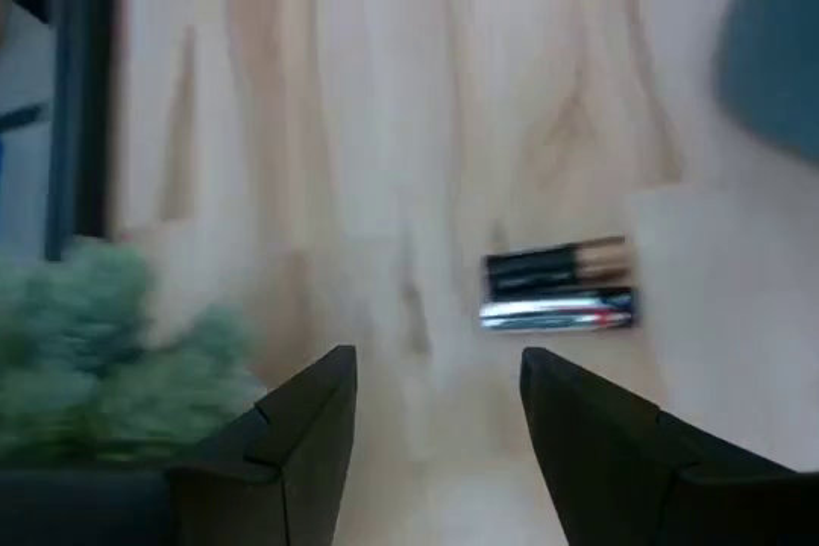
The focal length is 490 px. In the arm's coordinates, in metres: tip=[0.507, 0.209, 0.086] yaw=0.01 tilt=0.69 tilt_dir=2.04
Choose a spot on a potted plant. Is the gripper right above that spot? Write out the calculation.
Potted plant: pixel (25, 349)
Going straight down, the gripper lands at: (490, 379)
Error right in the picture ~ -0.119 m
Error up in the picture ~ 0.006 m
Picture right, in the arm's axes = (cos(yaw), sin(yaw)) = (cos(0.01), sin(0.01)) = (1.000, 0.010)
Picture up, in the arm's axes = (-sin(yaw), cos(yaw)) = (-0.010, 1.000)
Move = error right * picture right + error up * picture up = -0.119 * (1.000, 0.010) + 0.006 * (-0.010, 1.000) = (-0.119, 0.005) m
Target = tip + move = (0.507, 0.209) + (-0.119, 0.005) = (0.388, 0.214) m
Distance to move = sqrt((-0.119)**2 + 0.005**2) = 0.119 m
Lined up (within 0.02 m)? 0.119 >= 0.02, so no
